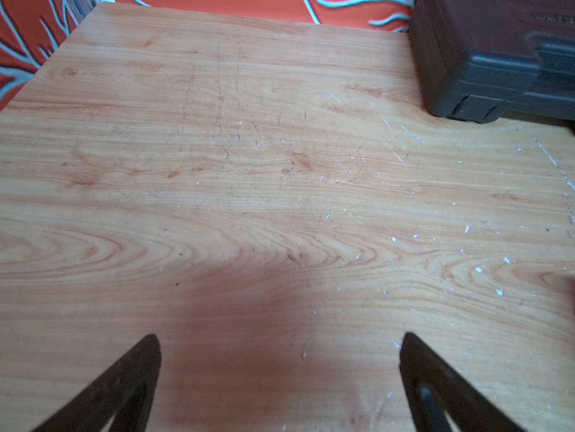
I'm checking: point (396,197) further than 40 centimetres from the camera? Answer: no
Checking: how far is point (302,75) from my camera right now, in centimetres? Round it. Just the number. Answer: 29
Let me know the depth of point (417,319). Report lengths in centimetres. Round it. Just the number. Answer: 17
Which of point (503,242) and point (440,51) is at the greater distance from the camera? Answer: point (440,51)
